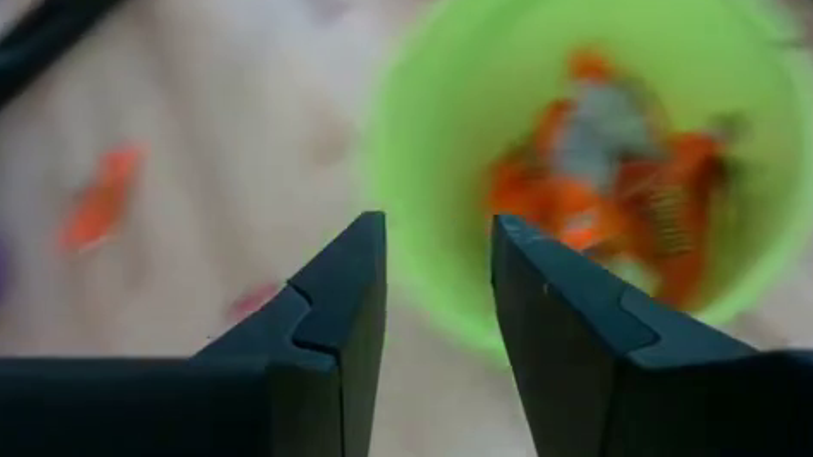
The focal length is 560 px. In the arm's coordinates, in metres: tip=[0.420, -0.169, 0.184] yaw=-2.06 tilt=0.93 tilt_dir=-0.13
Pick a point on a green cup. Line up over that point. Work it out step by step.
Green cup: pixel (454, 102)
Spot straight below the gripper: (593, 362)
Offset right in the picture ~ -0.032 m
Offset up in the picture ~ 0.102 m
Picture right, in the arm's axes = (cos(yaw), sin(yaw)) = (cos(-2.06), sin(-2.06)) = (-0.470, -0.883)
Picture up, in the arm's axes = (-sin(yaw), cos(yaw)) = (0.883, -0.470)
Move = offset right * picture right + offset up * picture up = -0.032 * (-0.470, -0.883) + 0.102 * (0.883, -0.470) = (0.105, -0.020) m
Target = tip + move = (0.420, -0.169) + (0.105, -0.020) = (0.525, -0.189) m
Length of the move = sqrt(0.105**2 + (-0.020)**2) = 0.107 m
Lined up before the move (within 0.02 m)? 0.107 >= 0.02, so no
